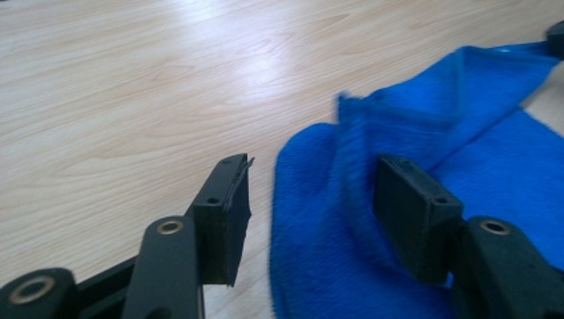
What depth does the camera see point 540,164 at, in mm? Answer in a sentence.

Seen from the camera, point 540,164 lies at a depth of 175 mm.

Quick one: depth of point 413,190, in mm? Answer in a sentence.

Relative to the camera, point 413,190 sits at a depth of 78 mm.

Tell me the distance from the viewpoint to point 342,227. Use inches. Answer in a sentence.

Point 342,227 lies at roughly 4.8 in from the camera.

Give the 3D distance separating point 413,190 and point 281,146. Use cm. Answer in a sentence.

The real-world distance between point 413,190 and point 281,146 is approximately 11.0 cm.

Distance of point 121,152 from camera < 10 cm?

No

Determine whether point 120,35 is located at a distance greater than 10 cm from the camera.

Yes

